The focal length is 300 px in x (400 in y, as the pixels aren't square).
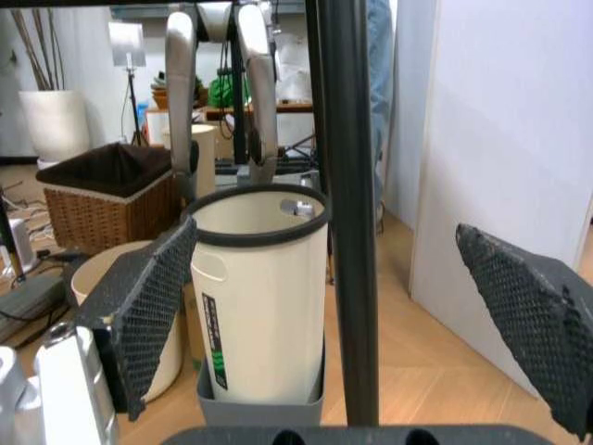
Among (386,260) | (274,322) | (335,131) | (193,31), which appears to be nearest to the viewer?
(335,131)

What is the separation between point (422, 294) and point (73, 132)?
8.873 ft

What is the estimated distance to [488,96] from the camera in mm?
725

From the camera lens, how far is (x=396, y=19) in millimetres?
1480

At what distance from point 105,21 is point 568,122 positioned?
3.029m

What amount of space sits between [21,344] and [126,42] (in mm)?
1635

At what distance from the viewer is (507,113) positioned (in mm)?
695

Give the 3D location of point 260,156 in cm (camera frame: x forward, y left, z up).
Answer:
(103.5, 11.5, 17.9)

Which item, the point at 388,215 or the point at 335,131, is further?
the point at 388,215

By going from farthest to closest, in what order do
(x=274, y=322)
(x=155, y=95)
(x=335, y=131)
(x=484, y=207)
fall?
(x=155, y=95)
(x=484, y=207)
(x=274, y=322)
(x=335, y=131)

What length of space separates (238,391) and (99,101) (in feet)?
9.526

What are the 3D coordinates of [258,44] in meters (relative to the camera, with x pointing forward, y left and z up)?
(0.984, 0.119, 0.448)

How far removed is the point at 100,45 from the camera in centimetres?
251.0

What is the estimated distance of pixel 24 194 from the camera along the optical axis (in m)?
2.114

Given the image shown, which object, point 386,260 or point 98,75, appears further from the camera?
point 98,75

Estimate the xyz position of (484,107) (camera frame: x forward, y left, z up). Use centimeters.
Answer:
(74.0, -47.2, 22.1)

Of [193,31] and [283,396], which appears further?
[193,31]

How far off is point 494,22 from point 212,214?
716 millimetres

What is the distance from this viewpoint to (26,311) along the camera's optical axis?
974 mm

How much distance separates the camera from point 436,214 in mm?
910

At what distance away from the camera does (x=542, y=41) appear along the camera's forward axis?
61.8cm

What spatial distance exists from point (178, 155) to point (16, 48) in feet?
8.709

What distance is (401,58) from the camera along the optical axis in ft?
4.813
